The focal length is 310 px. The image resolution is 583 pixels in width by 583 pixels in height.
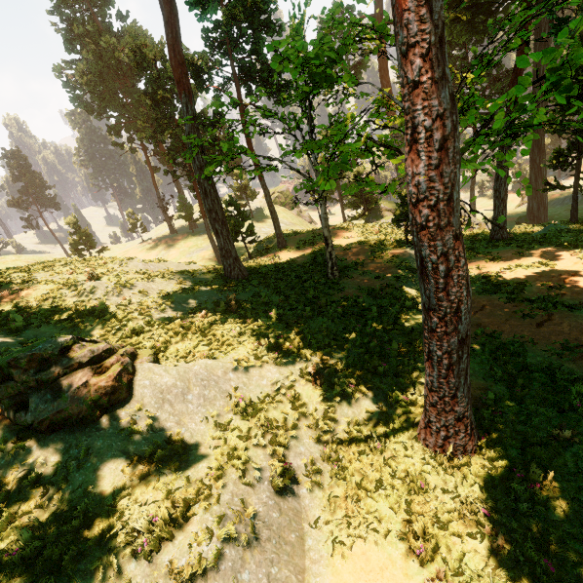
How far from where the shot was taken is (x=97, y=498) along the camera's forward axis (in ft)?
20.7

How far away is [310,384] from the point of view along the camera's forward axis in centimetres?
962

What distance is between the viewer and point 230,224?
27962 millimetres

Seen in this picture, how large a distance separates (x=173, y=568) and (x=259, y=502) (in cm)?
191

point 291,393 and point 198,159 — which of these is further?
point 198,159

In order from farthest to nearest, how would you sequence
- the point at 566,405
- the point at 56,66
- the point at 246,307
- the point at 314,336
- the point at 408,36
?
the point at 56,66 > the point at 246,307 > the point at 314,336 > the point at 566,405 > the point at 408,36

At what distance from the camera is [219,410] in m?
8.66

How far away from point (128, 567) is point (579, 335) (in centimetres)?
1323

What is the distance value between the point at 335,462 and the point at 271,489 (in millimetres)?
1846

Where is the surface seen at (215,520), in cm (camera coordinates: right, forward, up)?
(-143, 593, -432)

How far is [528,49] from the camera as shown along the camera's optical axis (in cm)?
809

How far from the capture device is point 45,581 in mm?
5315

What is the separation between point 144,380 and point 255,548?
15.6 feet

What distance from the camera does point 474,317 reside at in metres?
12.4

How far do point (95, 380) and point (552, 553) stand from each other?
385 inches

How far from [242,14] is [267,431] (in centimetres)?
2347

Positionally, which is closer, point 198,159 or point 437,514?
point 437,514

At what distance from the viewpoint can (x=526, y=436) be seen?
7565mm

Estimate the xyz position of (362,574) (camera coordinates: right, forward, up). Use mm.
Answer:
(1352, 6094, -5444)

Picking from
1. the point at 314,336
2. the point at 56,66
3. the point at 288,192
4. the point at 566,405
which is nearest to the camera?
the point at 566,405

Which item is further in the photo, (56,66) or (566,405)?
(56,66)

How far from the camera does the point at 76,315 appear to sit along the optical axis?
12.0 m

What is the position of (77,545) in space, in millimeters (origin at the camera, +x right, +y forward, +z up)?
(-3886, 5652, -4603)
